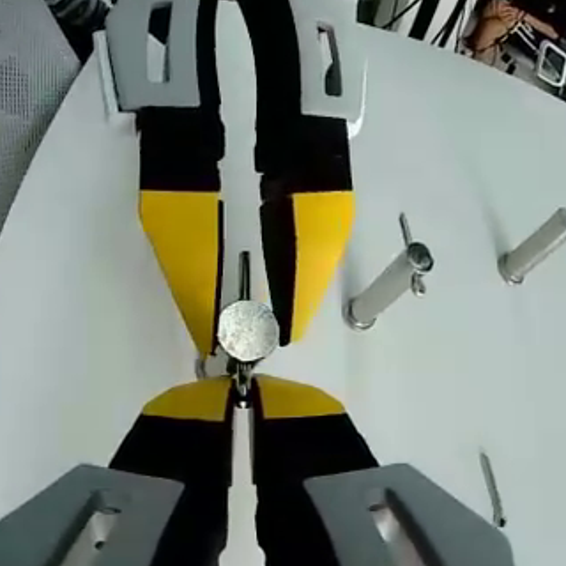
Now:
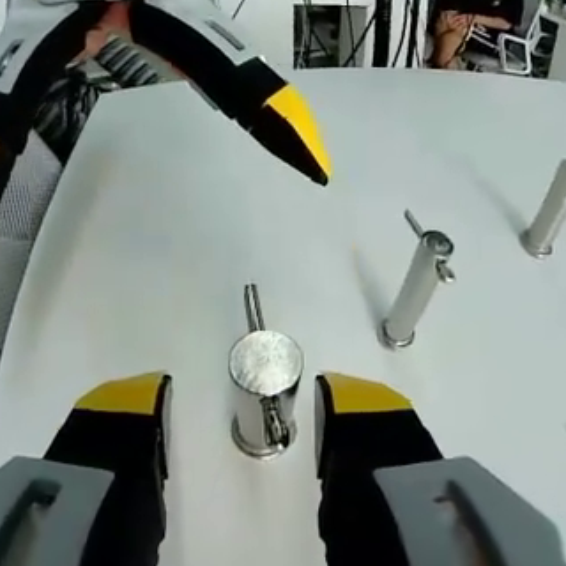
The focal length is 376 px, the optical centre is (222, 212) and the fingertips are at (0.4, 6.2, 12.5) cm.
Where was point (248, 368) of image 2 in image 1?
[231, 332]
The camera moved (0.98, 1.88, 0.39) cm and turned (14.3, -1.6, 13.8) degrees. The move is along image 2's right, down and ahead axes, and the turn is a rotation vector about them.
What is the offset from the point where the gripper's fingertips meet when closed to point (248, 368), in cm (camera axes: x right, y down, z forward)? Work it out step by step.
Match in image 1: (231, 332)
Lens distortion: small
Corrected for the turn = (231, 332) rotated by (-14.3, 1.6, -13.8) degrees = (287, 438)
Disparity in y = 438 - 368 = 70 px
Pixels from centre = 438 - 212 = 226 px
Depth = (focal length · move down - pixels from centre · move ahead) / disparity = (376 · 1.88 - 226 · 0.39) / 70 = (706.88 - 88.14) / 70 = 618.74 / 70 = 8.8 cm
Right of the camera ≈ 0.7 cm
Down from the camera ≈ 3.9 cm
Offset = (right, down, depth) - fingertips = (0.7, 3.9, 8.8) - (0.4, 6.2, 12.5) = (0.3, -2.3, -3.7) cm
Between the fingers? no
